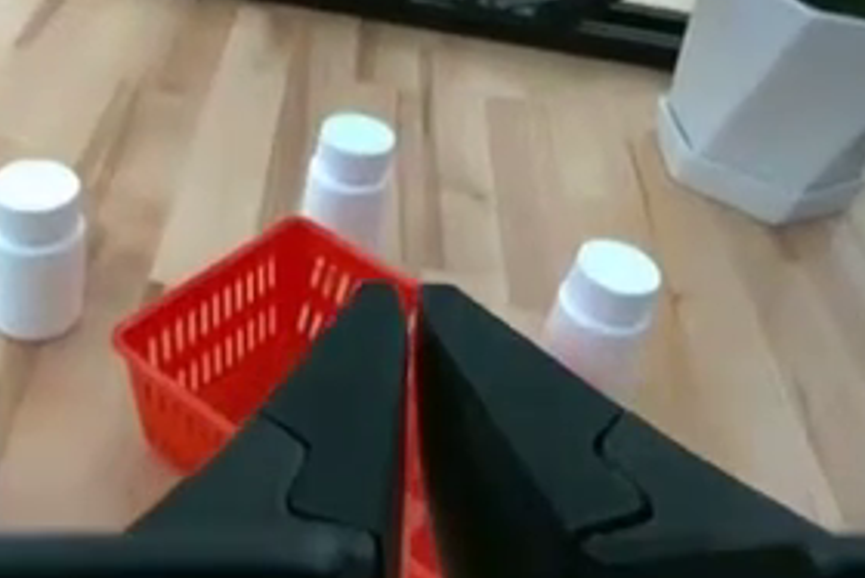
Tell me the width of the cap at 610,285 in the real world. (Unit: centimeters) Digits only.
3.6
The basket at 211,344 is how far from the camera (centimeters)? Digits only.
40.9
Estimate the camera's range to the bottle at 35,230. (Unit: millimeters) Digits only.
398
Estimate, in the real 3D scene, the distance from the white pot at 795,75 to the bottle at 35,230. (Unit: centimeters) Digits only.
40.5
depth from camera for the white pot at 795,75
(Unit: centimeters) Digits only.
54.2
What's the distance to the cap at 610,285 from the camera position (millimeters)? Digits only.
411
